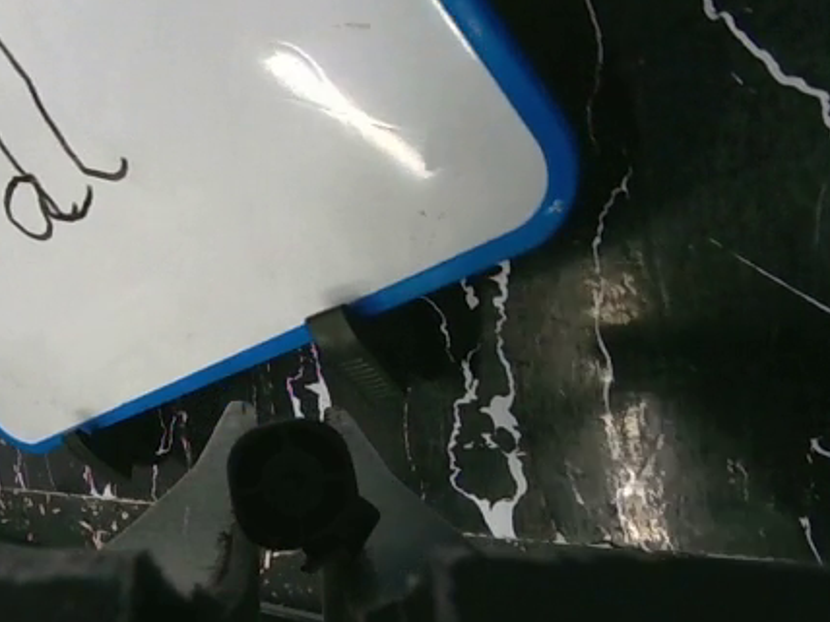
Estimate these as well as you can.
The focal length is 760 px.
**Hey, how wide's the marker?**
0.6 inches.

